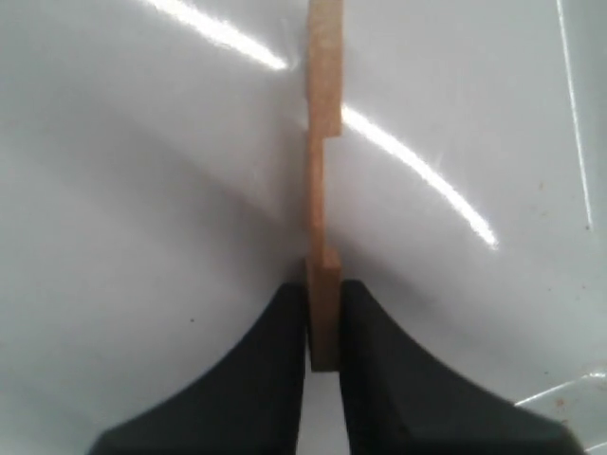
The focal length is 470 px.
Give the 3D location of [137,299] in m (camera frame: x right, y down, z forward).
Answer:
(-0.042, 0.023, 0.118)

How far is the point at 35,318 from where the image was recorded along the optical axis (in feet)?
0.383

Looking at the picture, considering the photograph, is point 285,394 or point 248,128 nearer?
point 285,394

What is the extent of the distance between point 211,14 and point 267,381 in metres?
0.079

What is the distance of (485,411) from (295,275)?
65mm

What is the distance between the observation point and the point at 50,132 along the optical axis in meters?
0.108

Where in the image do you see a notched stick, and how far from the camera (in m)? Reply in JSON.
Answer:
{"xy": [316, 190], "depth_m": 0.098}

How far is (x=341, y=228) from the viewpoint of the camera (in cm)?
11.8

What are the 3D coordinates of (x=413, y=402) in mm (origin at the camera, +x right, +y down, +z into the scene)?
(15, 26, 64)

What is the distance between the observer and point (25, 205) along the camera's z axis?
0.364 feet

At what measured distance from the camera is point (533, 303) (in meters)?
0.128

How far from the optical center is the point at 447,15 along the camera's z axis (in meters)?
0.110

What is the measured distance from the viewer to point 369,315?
9.6 cm

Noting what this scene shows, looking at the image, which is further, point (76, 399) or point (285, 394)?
point (76, 399)

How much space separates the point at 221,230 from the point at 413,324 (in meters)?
0.057

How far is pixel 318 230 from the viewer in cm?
10.1

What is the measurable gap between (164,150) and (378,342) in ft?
0.215
